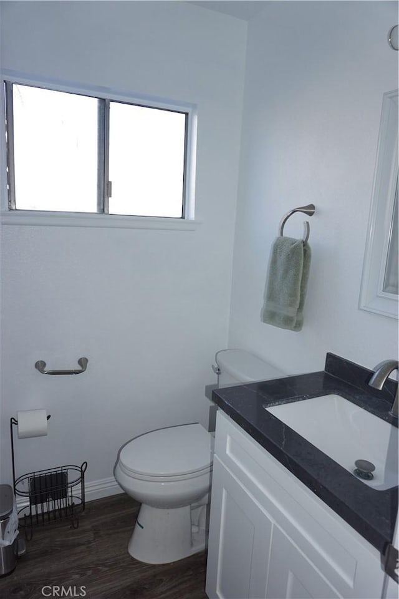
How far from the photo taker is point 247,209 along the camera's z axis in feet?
7.23

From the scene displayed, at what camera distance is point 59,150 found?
78.0 inches

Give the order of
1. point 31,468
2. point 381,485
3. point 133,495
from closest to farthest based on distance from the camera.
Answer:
point 381,485 < point 133,495 < point 31,468

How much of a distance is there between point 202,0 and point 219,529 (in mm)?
2244

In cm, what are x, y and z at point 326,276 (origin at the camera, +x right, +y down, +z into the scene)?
(51, -9, 168)

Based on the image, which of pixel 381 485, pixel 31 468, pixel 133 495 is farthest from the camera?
pixel 31 468

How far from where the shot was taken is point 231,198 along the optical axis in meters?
2.29

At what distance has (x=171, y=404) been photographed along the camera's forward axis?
236 centimetres

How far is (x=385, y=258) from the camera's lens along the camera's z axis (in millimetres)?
1425

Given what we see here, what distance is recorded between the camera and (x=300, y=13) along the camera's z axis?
175cm

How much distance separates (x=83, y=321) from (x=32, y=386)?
15.1 inches

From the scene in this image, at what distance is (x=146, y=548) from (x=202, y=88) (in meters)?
2.18

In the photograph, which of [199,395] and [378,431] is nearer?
[378,431]

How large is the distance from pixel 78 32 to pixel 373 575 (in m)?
2.14

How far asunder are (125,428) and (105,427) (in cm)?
11

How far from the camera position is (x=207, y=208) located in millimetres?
2232

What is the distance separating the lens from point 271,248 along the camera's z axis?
1.86 m

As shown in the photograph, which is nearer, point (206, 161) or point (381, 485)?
point (381, 485)

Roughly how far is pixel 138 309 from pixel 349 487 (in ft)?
4.66

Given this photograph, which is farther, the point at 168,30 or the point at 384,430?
the point at 168,30

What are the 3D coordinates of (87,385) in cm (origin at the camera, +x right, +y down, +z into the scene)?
(-56, 43, 212)

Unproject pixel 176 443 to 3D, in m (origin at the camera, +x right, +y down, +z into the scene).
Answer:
(-0.10, 0.65, 1.92)

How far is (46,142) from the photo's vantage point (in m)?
1.95
